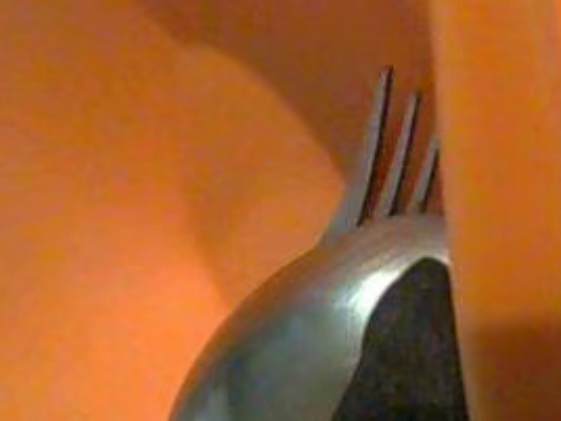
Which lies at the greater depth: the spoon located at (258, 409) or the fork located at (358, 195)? the fork
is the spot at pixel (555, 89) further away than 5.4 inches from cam no
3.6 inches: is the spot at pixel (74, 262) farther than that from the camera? yes
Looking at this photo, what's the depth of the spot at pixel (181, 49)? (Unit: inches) 7.5 inches
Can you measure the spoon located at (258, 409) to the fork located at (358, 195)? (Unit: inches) 1.9 inches
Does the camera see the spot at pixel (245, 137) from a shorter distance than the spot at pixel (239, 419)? no
